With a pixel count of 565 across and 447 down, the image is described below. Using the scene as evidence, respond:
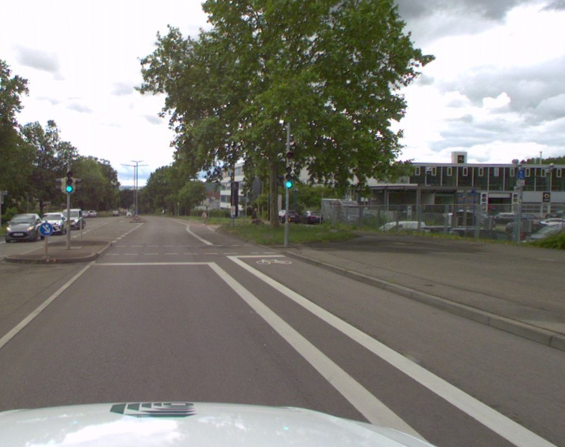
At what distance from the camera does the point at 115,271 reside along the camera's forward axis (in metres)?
12.2

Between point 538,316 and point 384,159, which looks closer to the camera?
point 538,316

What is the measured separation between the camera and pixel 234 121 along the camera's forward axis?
24.1 meters

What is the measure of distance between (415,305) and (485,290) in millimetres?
1584

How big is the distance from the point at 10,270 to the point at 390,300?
9.10m

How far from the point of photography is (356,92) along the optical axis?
95.7 ft

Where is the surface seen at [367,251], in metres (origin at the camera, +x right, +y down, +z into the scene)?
(2.46, 0.86, 17.59)

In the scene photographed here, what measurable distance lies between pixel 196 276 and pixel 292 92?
11.9 meters

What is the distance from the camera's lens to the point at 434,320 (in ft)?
24.8

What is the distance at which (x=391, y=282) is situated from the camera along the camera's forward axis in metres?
10.3

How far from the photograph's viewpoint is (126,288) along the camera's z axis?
9459 mm

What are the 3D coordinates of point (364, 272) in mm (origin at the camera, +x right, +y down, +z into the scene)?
(1571, 1022, 11700)

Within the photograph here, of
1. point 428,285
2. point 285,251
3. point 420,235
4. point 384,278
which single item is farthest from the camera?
point 420,235

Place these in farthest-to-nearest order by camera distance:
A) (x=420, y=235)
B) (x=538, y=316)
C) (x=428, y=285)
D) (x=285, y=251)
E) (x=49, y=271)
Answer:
(x=420, y=235) > (x=285, y=251) > (x=49, y=271) > (x=428, y=285) > (x=538, y=316)

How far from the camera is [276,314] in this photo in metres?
7.71

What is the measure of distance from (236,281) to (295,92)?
12538 mm

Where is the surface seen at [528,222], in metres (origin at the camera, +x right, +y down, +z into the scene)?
(9.65, -0.07, 24.72)

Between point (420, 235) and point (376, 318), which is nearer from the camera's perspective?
point (376, 318)

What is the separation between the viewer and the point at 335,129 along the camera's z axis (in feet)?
76.8

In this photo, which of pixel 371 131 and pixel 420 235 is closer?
pixel 371 131

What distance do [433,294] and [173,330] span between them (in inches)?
179

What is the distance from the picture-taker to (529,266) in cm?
1408

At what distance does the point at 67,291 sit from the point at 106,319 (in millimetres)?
2670
